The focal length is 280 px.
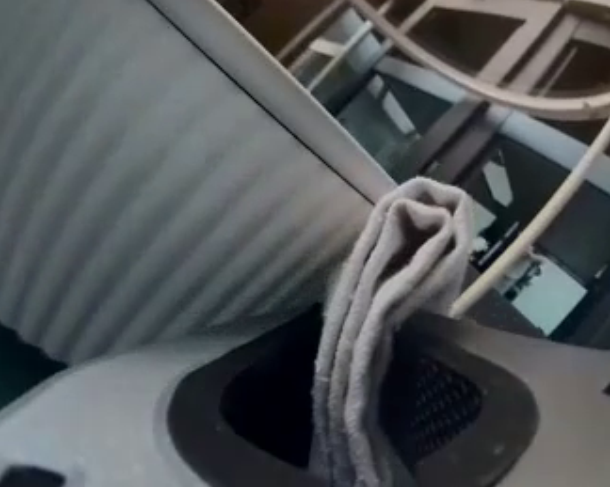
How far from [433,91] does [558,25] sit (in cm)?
30.4

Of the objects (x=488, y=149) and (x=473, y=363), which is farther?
(x=488, y=149)

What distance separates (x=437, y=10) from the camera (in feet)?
1.760

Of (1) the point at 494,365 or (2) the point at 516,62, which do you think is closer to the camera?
(1) the point at 494,365

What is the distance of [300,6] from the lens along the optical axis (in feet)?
1.618

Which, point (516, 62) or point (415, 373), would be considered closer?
point (415, 373)

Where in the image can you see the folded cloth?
(394, 284)

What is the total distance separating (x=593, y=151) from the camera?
0.174 meters

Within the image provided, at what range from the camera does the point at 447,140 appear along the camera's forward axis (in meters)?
0.435

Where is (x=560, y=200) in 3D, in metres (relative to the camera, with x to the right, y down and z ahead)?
(0.221, -0.025, 0.193)

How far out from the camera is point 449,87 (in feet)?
1.503

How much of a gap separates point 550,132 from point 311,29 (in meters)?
0.478

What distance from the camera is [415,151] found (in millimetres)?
472

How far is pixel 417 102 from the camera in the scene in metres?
0.601

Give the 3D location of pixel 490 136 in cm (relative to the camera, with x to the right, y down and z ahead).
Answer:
(31.2, -16.7, 39.5)

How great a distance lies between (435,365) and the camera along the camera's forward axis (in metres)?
0.073

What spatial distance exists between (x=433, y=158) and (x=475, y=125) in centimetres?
9.8

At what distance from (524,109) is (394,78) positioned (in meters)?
0.354
